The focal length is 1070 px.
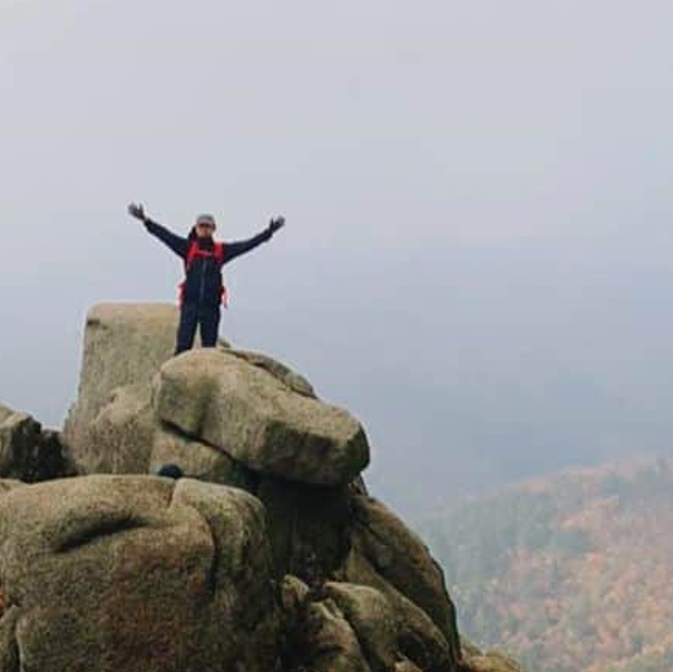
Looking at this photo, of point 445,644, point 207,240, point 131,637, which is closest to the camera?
point 131,637

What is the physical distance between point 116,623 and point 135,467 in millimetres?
12677

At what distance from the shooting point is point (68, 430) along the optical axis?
3864 centimetres

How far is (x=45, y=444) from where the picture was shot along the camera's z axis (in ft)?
125

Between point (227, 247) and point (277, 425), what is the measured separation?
786cm

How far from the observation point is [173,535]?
824 inches

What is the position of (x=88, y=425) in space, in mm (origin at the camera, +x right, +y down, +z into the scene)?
(-8359, 3111, 35952)

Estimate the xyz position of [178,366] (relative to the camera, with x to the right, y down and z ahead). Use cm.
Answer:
(-464, 98, 3115)

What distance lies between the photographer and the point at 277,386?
30.7 metres

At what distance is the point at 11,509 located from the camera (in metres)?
21.8

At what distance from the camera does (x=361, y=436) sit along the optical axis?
95.5 ft

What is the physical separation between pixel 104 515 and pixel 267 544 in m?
3.63

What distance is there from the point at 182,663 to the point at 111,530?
2728 millimetres

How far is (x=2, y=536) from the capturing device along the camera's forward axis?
21.5 meters

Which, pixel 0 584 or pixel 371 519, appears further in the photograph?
pixel 371 519

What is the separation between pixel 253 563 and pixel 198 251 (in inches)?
555

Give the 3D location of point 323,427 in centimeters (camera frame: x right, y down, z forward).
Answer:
(-44, 243, 2896)

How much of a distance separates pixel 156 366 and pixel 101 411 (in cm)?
327

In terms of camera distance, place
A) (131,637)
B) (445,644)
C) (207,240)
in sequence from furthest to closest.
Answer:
1. (207,240)
2. (445,644)
3. (131,637)

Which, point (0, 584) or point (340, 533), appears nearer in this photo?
point (0, 584)

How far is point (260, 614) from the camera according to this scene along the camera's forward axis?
2183cm

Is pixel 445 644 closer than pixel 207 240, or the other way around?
pixel 445 644

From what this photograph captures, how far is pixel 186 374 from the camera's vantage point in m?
30.8
